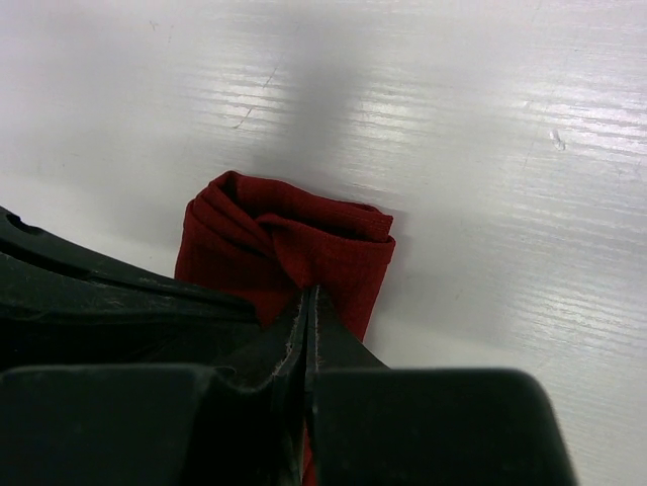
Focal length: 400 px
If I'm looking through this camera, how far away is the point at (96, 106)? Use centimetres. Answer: 19 centimetres.
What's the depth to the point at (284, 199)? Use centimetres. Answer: 16 centimetres.
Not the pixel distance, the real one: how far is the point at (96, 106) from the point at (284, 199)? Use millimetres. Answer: 112 millimetres.
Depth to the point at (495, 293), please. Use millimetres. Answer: 156 millimetres.
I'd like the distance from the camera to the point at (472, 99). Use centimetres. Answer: 14 centimetres.
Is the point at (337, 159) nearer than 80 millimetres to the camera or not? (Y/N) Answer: N.
